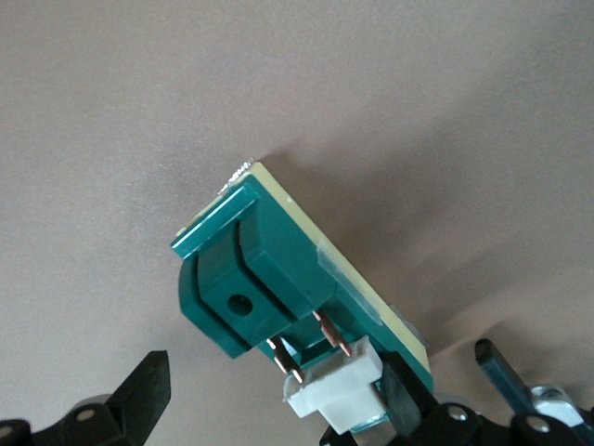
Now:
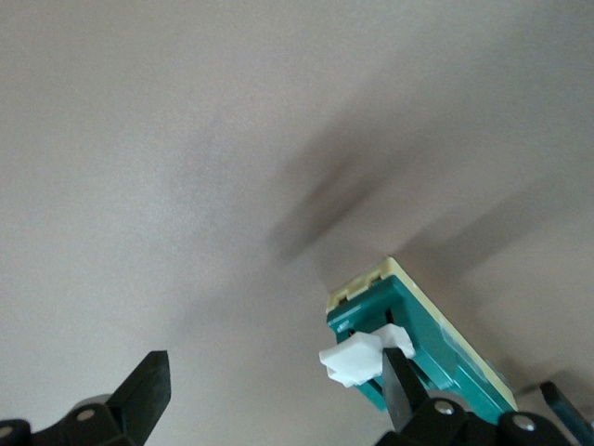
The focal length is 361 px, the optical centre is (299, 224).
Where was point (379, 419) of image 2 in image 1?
[274, 389]
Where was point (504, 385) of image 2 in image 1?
[413, 336]
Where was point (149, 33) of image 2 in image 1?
out of view
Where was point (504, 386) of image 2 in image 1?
[412, 338]
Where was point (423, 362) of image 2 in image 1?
[275, 280]
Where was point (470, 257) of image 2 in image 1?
[355, 161]
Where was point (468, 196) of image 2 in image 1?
[343, 72]
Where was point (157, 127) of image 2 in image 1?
out of view
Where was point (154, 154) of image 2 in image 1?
out of view
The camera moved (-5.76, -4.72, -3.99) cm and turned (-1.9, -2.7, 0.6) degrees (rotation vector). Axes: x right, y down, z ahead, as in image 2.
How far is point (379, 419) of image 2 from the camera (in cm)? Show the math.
Same point in image 1: (274, 389)
Lens distortion: small
With the camera's turn undone = (274, 389) rotated by (1.9, 2.7, -0.6) degrees = (293, 375)
Shift in x = 293 - 379 = -86 px
Pixels from centre = 293 - 299 = -6 px
Depth = (focal length · move right - pixels from centre · move ahead) / shift = (361 · (-5.76) - (-6) · (-3.99)) / (-86) = (-2079.36 - 23.94) / (-86) = -2103.3 / (-86) = 24.5 cm
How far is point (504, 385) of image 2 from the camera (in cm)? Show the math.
Same point in image 1: (413, 336)
Lens distortion: small
With the camera's turn undone = (413, 336) rotated by (1.9, 2.7, -0.6) degrees = (432, 323)
Shift in x = 432 - 504 = -72 px
Pixels from centre = 432 - 299 = 133 px
Depth = (focal length · move right - pixels from centre · move ahead) / shift = (361 · (-5.76) - 133 · (-3.99)) / (-72) = (-2079.36 - (-530.67)) / (-72) = -1548.69 / (-72) = 21.5 cm
